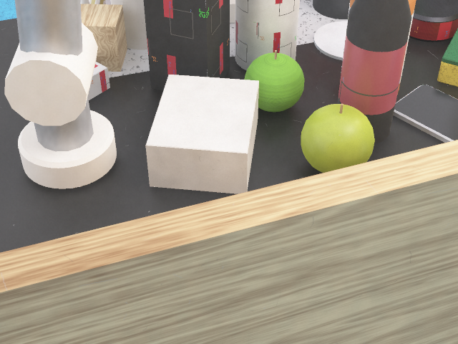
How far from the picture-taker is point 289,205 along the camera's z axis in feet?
0.99

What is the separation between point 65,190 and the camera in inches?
28.03

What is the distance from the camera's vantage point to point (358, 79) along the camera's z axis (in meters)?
0.72

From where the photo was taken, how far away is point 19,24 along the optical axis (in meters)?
0.62

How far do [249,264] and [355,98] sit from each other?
45.6 centimetres

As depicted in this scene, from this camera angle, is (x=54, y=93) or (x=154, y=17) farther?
(x=154, y=17)

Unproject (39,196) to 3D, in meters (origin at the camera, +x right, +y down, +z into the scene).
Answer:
(-0.186, 0.024, 0.706)

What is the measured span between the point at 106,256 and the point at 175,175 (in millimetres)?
423

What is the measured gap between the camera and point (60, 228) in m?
0.67

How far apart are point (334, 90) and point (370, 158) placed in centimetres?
12.3

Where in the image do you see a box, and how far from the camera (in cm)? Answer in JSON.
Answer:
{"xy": [203, 134], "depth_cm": 69.2}

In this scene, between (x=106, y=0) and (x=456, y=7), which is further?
(x=106, y=0)

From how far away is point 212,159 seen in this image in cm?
68.2

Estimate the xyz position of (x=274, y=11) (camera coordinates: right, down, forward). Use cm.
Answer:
(5.0, -17.8, 80.0)

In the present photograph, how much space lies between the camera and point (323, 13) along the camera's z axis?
96.6 centimetres

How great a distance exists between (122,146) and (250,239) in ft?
1.59

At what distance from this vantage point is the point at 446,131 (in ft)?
2.52
